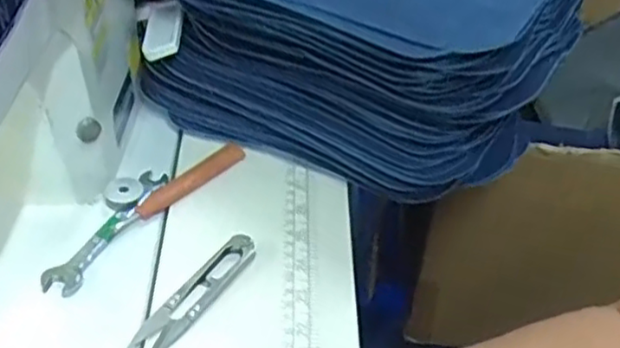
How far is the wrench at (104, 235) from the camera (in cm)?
44.7
